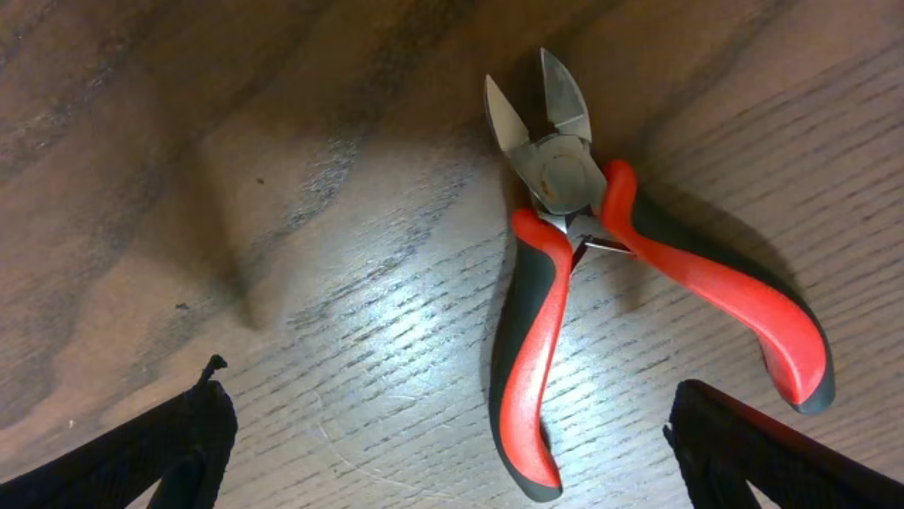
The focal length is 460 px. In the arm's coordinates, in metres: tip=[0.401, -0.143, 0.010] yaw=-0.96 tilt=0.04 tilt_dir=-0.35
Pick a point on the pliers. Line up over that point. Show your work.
Pliers: pixel (572, 190)
Going straight down, the gripper lands at: (444, 358)
Error right in the image ~ 0.024 m
Error up in the image ~ 0.046 m
Image right, in the arm's axes = (cos(yaw), sin(yaw)) = (cos(-0.96), sin(-0.96)) = (0.574, -0.819)
Image up, in the arm's axes = (-sin(yaw), cos(yaw)) = (0.819, 0.574)
Move = error right * image right + error up * image up = 0.024 * (0.574, -0.819) + 0.046 * (0.819, 0.574) = (0.051, 0.007) m
Target = tip + move = (0.401, -0.143) + (0.051, 0.007) = (0.452, -0.136) m
Length of the move = sqrt(0.051**2 + 0.007**2) = 0.051 m
Already lined up (within 0.02 m)? 0.051 >= 0.02, so no
